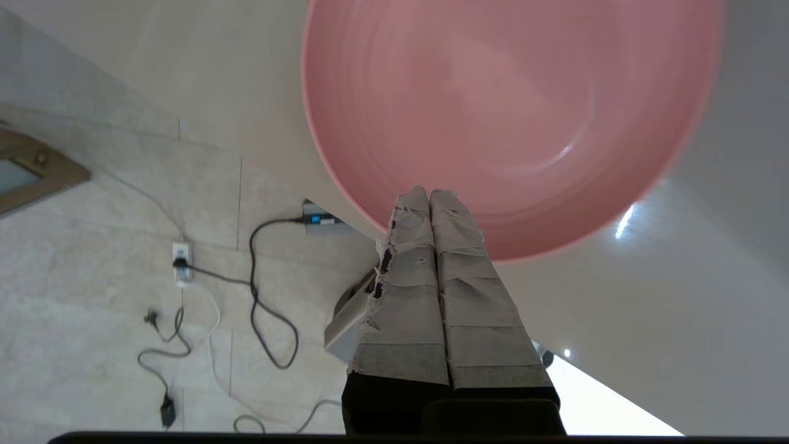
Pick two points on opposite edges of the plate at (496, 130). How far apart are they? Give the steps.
Real size ≈ 19.2 cm
Opposite edges: (310, 130), (693, 130)
Size in the image = 693 − 310 = 383 px
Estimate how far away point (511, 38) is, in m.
0.213
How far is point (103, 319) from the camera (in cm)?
142.5
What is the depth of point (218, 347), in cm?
146.8
